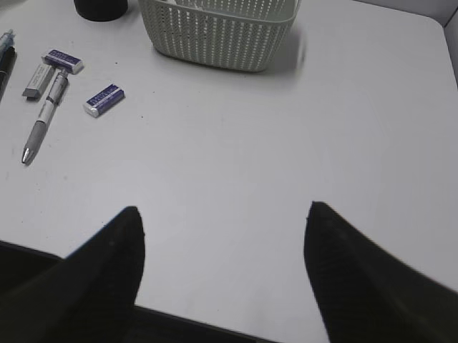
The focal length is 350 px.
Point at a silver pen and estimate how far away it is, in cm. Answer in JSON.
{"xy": [61, 82], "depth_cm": 44.1}
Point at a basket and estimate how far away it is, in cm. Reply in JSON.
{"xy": [237, 35], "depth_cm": 43.9}
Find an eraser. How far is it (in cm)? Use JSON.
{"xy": [101, 103], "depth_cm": 42.5}
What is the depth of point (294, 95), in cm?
48.4
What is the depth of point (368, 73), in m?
0.525
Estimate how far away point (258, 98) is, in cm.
47.3
